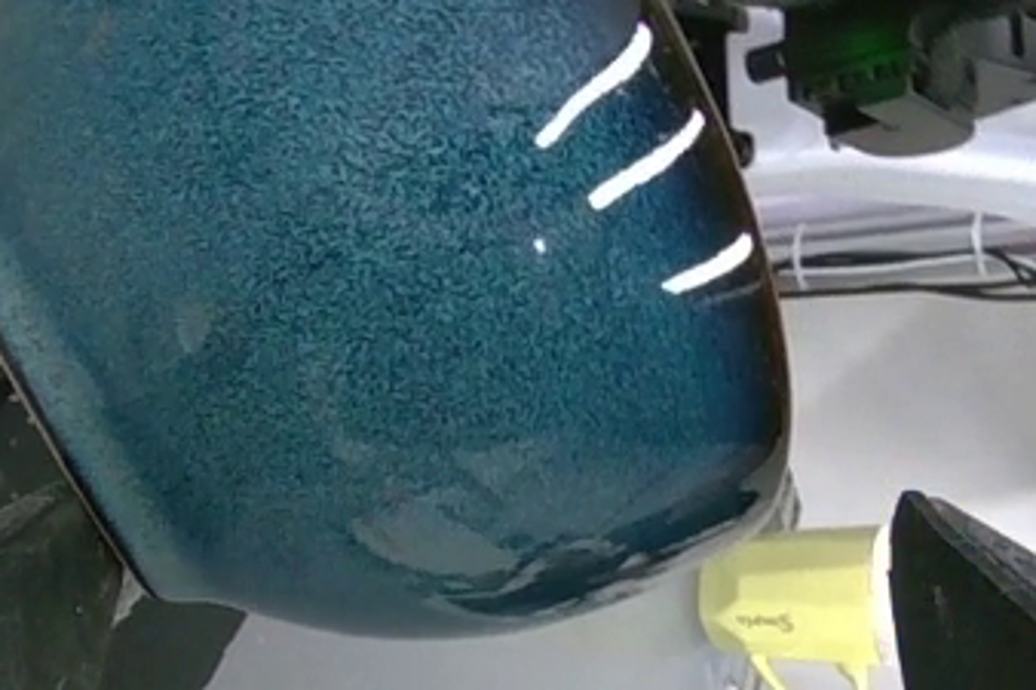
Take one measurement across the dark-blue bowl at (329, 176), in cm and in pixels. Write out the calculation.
True size: about 7.3 cm
Edge pixels: (12, 376), (673, 25)
Size in the image = sqrt((673 - 12)^2 + (376 - 25)^2) = 748 px
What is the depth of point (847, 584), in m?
0.787
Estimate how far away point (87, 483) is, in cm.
13.6
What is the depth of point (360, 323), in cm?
12.1
